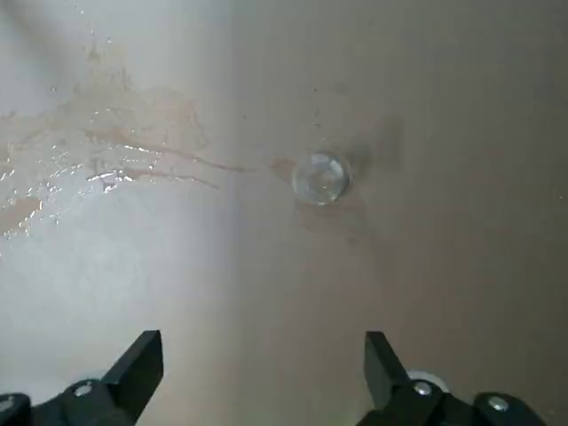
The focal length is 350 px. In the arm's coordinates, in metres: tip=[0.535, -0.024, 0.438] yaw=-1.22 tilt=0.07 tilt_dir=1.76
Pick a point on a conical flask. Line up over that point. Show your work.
Conical flask: pixel (320, 177)
Going straight down, the gripper lands at: (299, 219)
Error right in the picture ~ 0.036 m
Error up in the picture ~ 0.072 m
Picture right, in the arm's axes = (cos(yaw), sin(yaw)) = (cos(-1.22), sin(-1.22)) = (0.344, -0.939)
Picture up, in the arm's axes = (-sin(yaw), cos(yaw)) = (0.939, 0.344)
Move = error right * picture right + error up * picture up = 0.036 * (0.344, -0.939) + 0.072 * (0.939, 0.344) = (0.080, -0.009) m
Target = tip + move = (0.535, -0.024) + (0.080, -0.009) = (0.615, -0.033) m
Distance to move = sqrt(0.080**2 + (-0.009)**2) = 0.081 m
Lined up before moving (within 0.02 m)? 0.081 >= 0.02, so no
